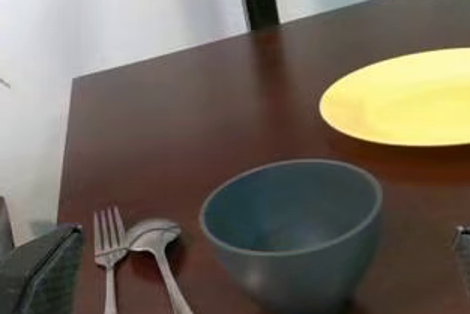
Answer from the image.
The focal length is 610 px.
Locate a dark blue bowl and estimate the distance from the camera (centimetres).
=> [292, 238], 34.3 cm
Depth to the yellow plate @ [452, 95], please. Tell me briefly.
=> Looks like 51.3 cm.
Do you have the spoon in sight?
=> yes
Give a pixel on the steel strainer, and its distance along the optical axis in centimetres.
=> I don't see the steel strainer anywhere in the frame.
